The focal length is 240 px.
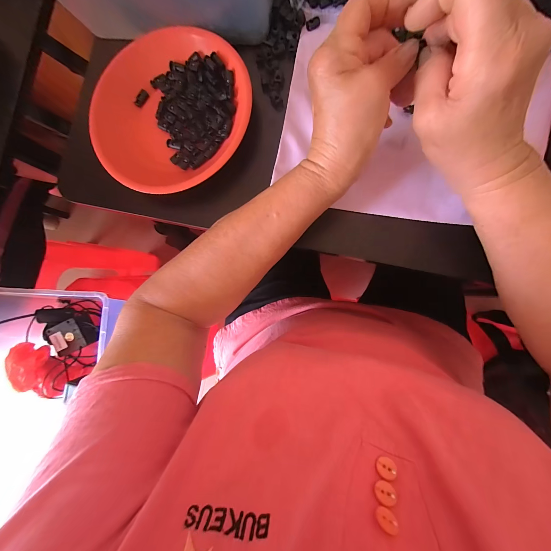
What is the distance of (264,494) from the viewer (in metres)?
0.133

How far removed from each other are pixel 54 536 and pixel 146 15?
49.0 cm

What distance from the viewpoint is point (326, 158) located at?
0.198 meters

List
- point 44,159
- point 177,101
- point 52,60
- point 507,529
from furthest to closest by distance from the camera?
point 52,60, point 44,159, point 177,101, point 507,529

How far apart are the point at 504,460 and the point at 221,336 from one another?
0.380 m

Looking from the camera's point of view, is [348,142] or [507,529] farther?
[348,142]

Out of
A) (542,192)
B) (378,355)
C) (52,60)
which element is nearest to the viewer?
(542,192)

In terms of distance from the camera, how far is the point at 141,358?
0.642 feet

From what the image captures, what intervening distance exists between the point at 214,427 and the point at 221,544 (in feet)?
0.186

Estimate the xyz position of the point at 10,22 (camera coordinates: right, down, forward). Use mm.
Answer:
(-403, -386, 373)

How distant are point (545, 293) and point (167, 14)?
0.500m

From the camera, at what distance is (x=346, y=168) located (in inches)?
7.76

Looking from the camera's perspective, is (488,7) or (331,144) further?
(331,144)

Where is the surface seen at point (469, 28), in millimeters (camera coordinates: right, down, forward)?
(107, -136, 135)

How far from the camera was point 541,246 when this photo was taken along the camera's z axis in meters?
0.182

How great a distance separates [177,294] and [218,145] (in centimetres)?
18.4

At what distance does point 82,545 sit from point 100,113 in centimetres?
39.0

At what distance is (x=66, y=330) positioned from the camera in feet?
1.871

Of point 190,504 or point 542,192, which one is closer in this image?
point 190,504

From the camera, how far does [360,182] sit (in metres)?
0.268

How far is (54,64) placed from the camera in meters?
0.480

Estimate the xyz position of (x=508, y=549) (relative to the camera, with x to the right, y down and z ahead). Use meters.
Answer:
(0.112, 0.131, 0.117)

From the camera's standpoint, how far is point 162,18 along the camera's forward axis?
1.013ft
